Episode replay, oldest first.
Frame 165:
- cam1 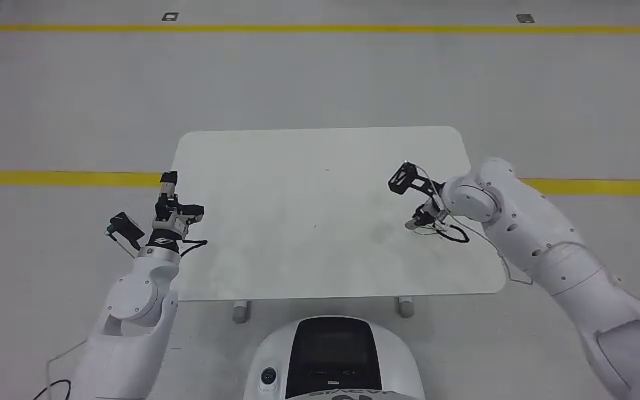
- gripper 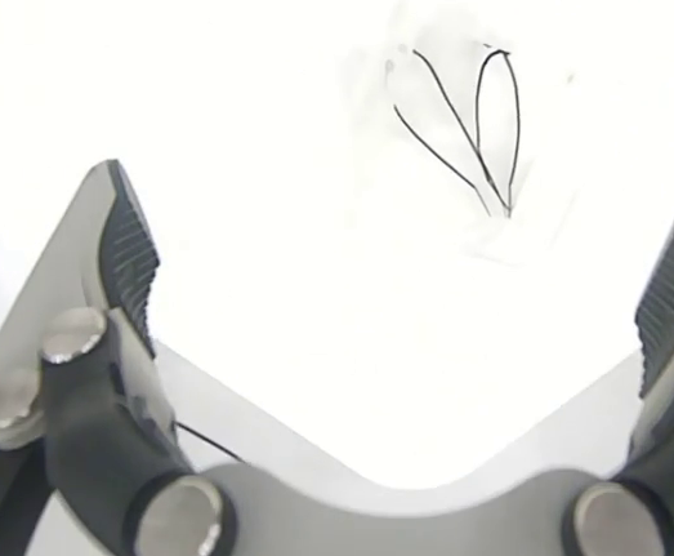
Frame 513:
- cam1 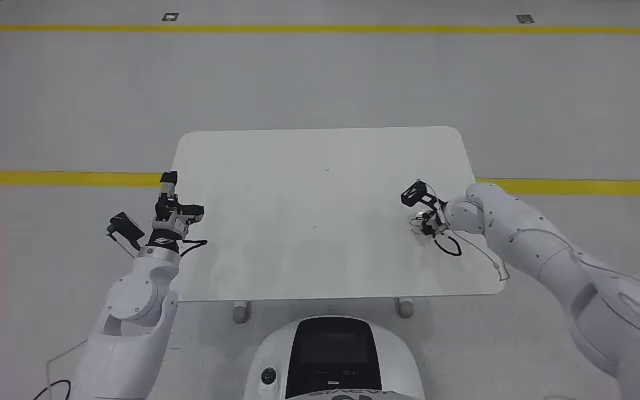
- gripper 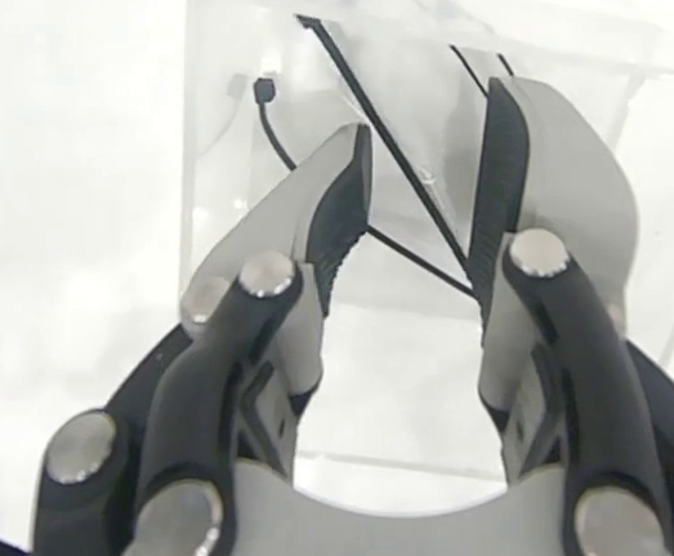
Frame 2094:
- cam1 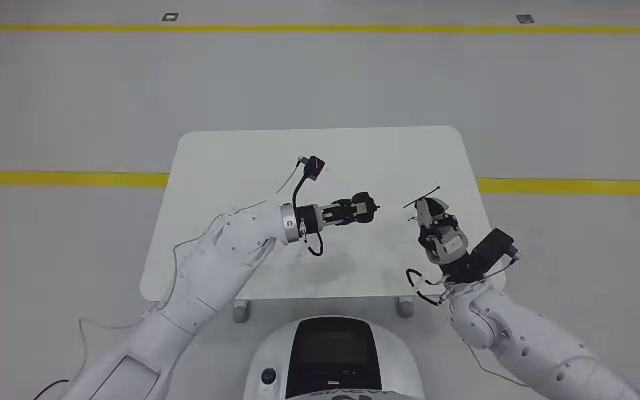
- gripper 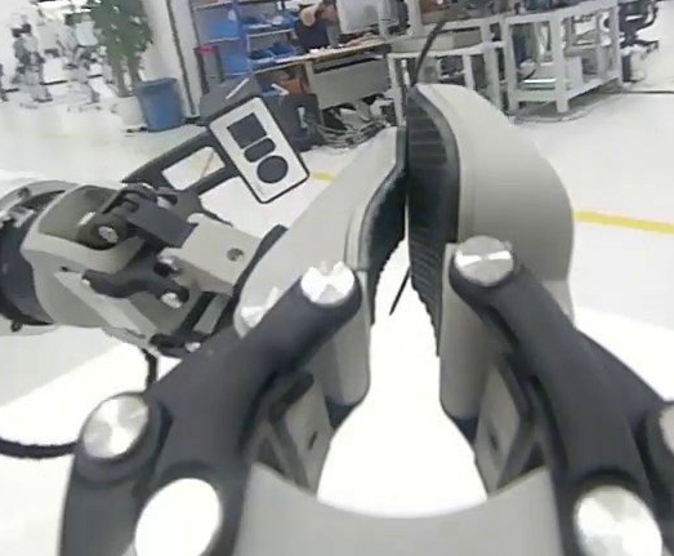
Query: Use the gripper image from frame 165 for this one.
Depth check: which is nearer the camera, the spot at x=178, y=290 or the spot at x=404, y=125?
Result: spot at x=404, y=125
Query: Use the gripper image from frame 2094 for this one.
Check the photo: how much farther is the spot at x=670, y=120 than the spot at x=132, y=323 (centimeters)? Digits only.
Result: 320.1
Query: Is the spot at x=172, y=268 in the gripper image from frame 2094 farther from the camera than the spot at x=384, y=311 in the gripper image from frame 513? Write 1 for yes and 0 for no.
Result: 1
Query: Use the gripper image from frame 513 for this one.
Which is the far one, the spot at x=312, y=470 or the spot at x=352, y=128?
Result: spot at x=312, y=470
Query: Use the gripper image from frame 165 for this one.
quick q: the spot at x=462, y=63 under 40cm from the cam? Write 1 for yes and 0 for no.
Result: 1
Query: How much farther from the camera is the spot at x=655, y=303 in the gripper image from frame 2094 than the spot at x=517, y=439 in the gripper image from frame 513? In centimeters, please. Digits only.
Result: 175.8
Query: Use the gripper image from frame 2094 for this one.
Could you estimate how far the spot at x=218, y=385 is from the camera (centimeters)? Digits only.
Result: 8.2
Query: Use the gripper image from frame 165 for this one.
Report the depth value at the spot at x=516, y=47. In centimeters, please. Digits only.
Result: 24.0
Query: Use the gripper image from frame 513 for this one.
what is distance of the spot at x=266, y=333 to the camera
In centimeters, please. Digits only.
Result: 8.7
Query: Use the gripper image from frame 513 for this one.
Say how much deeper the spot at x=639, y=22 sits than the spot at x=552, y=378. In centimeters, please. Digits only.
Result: 3.3
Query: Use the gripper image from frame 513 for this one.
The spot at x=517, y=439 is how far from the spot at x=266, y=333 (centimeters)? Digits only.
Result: 4.0
